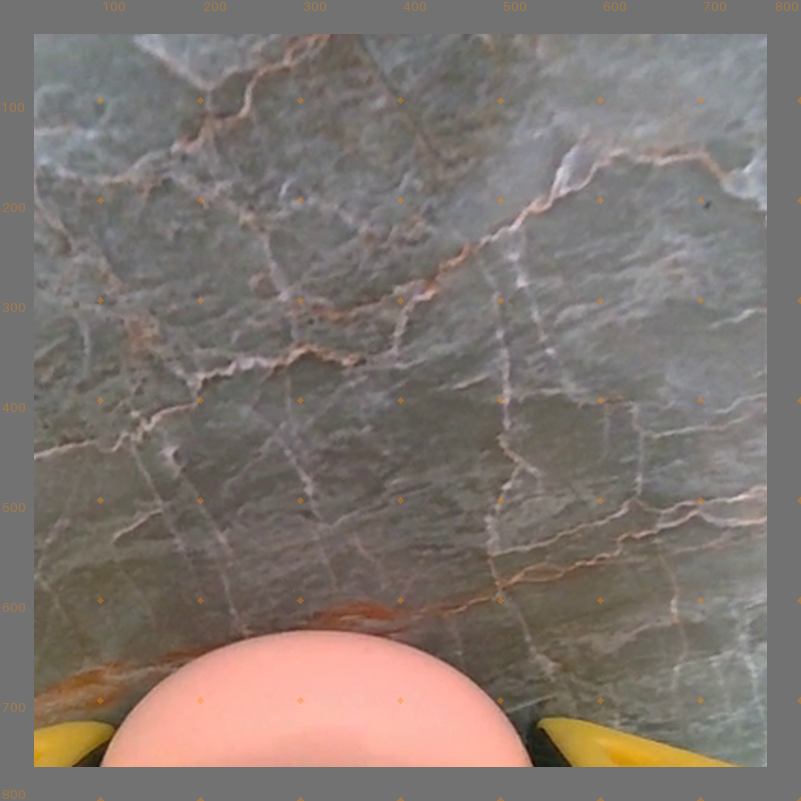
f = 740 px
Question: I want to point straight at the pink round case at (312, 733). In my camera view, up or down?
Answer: Up

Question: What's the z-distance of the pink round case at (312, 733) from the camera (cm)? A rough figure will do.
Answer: Around 7cm

